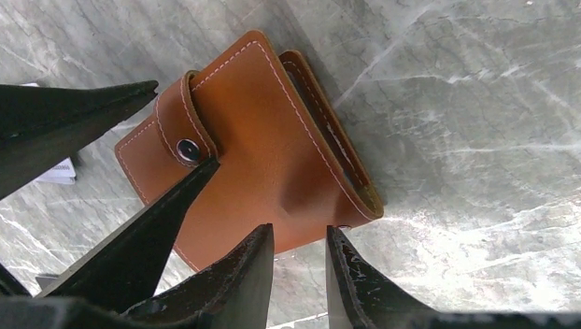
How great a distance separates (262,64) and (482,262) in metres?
0.11

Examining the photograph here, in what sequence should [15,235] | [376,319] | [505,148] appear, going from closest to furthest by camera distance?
[376,319] → [505,148] → [15,235]

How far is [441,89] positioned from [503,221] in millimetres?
51

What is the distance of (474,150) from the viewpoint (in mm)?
133

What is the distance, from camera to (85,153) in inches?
9.27

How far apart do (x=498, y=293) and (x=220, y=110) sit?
0.13 metres

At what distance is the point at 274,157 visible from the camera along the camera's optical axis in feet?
0.50

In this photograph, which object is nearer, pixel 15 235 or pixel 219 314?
pixel 219 314

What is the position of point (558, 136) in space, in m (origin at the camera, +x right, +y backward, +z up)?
(0.082, -0.119, 0.009)

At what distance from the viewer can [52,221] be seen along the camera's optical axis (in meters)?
0.28

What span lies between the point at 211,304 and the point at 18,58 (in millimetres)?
219

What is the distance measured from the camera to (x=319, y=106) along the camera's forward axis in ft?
0.49

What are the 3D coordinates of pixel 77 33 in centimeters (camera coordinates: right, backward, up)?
(-10.1, -20.1, 6.2)

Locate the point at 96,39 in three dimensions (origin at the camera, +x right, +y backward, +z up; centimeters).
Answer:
(-9.0, -19.7, 5.8)

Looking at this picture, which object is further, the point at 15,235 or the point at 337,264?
the point at 15,235

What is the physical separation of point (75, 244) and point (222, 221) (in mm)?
161

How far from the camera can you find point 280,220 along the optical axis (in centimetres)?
16.3

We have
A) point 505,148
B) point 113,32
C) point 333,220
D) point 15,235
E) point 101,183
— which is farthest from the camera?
point 15,235

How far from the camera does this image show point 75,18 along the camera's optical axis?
0.648 ft

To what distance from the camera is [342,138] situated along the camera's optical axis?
15.2 cm

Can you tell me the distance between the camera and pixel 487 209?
137 millimetres

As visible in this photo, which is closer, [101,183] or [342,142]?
[342,142]
